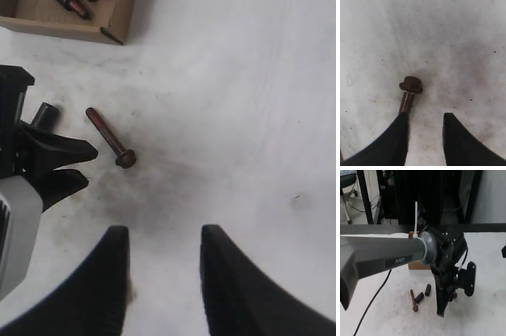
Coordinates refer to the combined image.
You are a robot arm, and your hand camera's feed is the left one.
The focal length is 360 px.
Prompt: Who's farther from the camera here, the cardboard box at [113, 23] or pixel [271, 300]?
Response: the cardboard box at [113, 23]

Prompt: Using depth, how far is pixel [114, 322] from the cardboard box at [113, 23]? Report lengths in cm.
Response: 28 centimetres

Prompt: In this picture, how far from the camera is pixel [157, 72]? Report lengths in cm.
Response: 34 centimetres

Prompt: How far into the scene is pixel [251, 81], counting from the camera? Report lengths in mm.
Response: 306 millimetres

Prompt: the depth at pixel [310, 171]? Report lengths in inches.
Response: 11 inches

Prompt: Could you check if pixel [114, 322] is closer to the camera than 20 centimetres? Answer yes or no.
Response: yes

